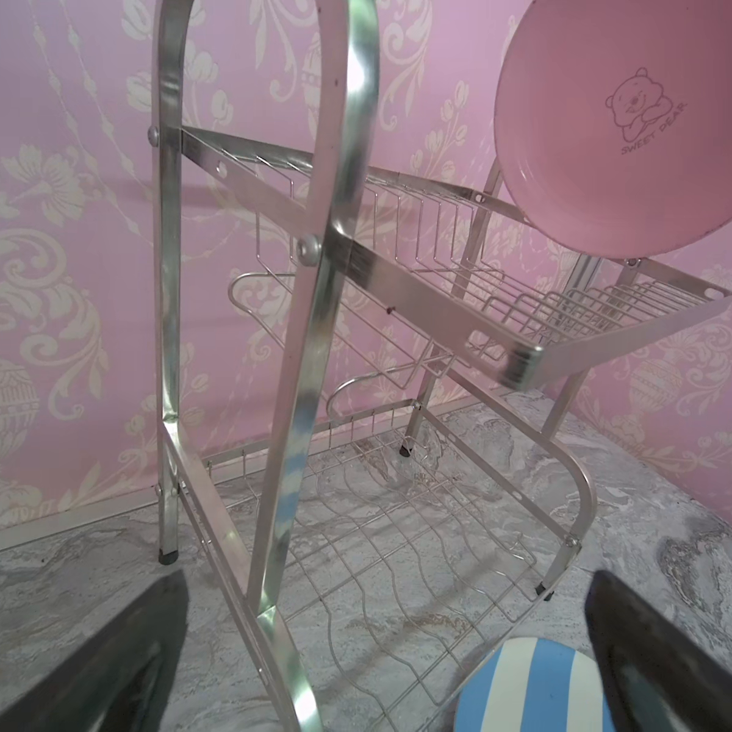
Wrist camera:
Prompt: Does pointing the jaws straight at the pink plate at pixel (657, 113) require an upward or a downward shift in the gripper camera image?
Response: To aim directly at the pink plate at pixel (657, 113), the end effector must shift, in its own camera frame, up.

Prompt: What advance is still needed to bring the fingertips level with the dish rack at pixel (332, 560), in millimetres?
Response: The fingertips would draw even with the dish rack at pixel (332, 560) after a forward move of 225 millimetres.

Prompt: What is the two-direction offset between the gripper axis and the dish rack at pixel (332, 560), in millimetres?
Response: The in-plane displacement from the gripper axis to the dish rack at pixel (332, 560) amounts to 51 millimetres left and 268 millimetres down.

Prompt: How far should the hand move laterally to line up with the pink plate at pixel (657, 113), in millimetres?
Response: The side-to-side move that centers the gripper on the pink plate at pixel (657, 113) is 197 millimetres right.

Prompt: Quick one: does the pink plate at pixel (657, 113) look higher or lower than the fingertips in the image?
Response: In the image, the pink plate at pixel (657, 113) appears higher than the fingertips.

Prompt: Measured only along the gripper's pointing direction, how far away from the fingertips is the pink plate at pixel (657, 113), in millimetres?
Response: The remaining forward travel before the fingers are even with the pink plate at pixel (657, 113) is 269 millimetres.

